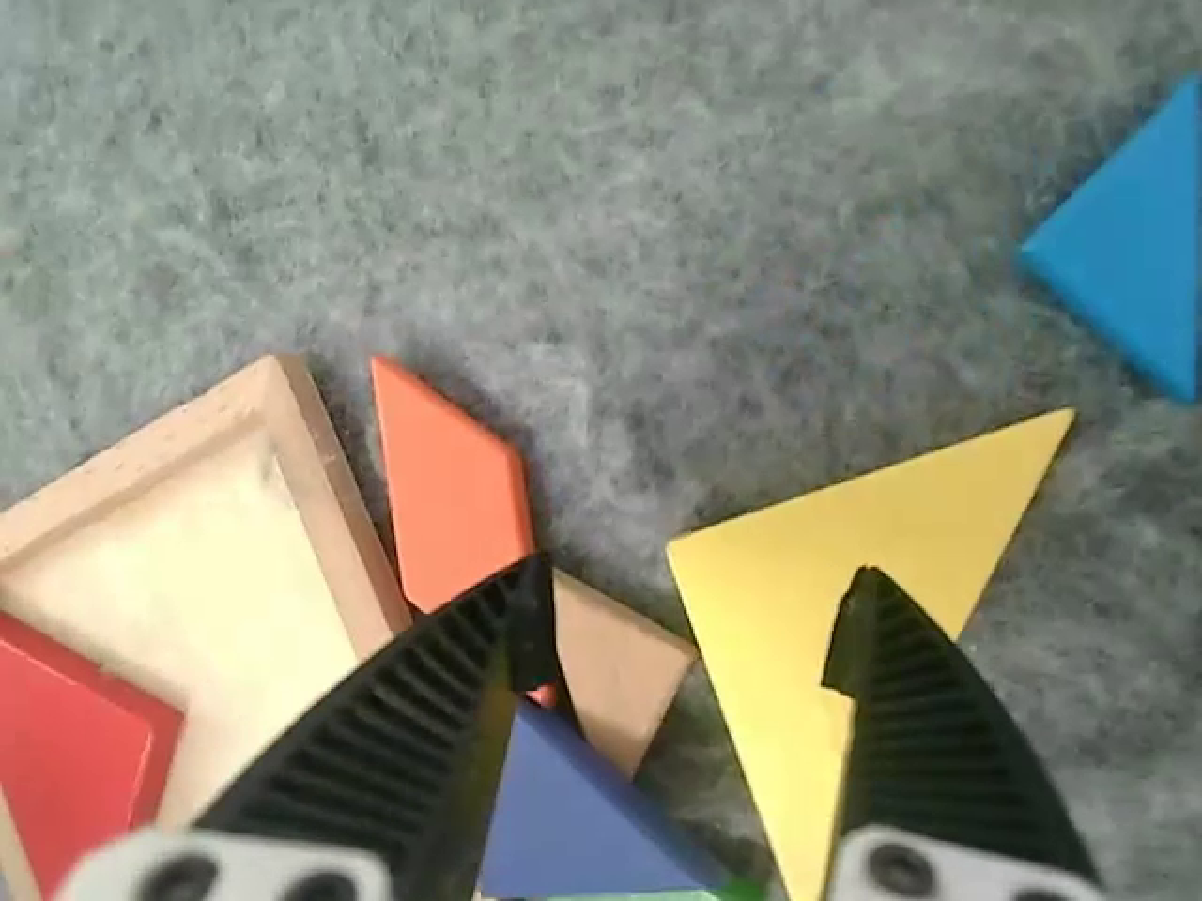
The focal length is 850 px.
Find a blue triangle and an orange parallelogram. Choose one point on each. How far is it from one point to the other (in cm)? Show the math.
Blue triangle: at (1137, 246), depth ~ 12.7 cm
Orange parallelogram: at (447, 488), depth ~ 16.5 cm
Difference across the image ~ 11.5 cm
Depth difference = 16.5 - 12.7 = 3.8 cm
Distance = sqrt(difference across the image**2 + depth difference**2) = sqrt(11.5**2 + 3.8**2) = 12.1 cm
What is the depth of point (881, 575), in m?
0.119
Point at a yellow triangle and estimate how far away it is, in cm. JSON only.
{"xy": [827, 545], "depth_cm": 14.6}
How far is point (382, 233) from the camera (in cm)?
17.8
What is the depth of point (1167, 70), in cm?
13.0
